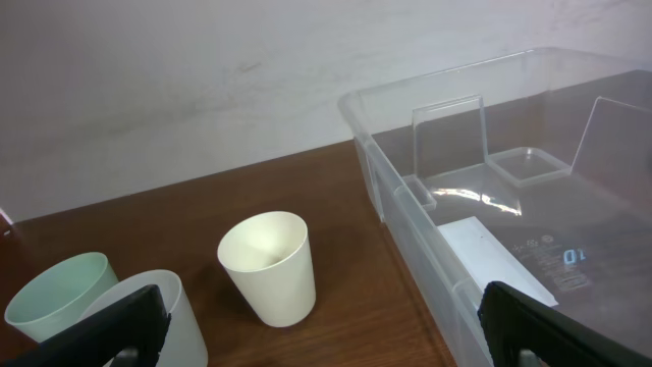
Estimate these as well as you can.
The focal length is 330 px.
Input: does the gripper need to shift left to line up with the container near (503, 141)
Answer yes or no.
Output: no
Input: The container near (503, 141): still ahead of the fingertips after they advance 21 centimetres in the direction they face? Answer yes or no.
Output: yes
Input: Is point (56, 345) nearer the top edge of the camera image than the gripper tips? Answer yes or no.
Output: no
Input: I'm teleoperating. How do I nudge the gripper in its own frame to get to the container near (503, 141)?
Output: 24.4 centimetres to the right / 7.4 centimetres down / 36.5 centimetres forward
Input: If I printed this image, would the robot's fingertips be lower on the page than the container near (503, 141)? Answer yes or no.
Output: yes
